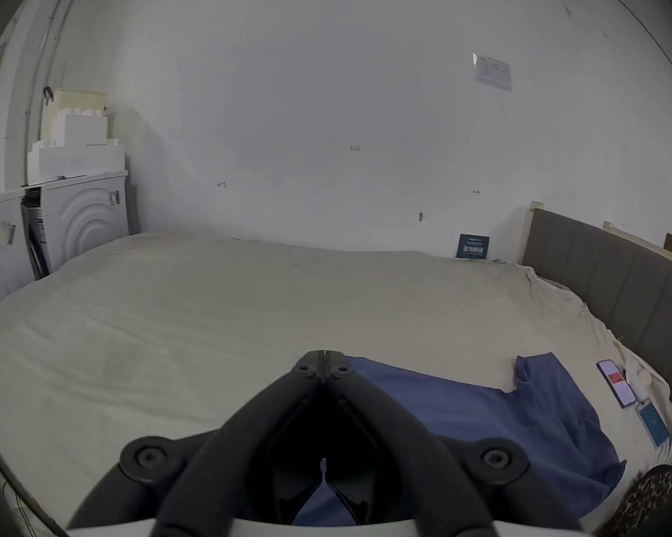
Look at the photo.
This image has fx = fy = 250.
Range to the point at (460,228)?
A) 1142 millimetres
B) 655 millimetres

A)

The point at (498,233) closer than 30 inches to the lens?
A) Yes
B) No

B)

